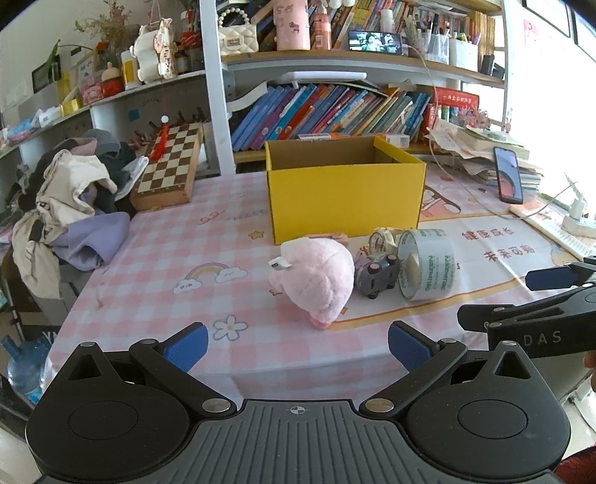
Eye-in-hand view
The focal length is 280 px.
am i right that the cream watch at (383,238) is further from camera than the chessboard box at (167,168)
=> no
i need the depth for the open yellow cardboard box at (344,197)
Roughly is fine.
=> 39 centimeters
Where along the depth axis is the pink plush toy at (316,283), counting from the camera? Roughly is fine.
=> 25 centimeters
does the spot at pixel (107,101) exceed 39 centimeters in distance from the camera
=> yes
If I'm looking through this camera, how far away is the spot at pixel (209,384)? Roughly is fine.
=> 24 centimeters
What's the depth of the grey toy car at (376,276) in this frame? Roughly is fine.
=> 30 centimeters
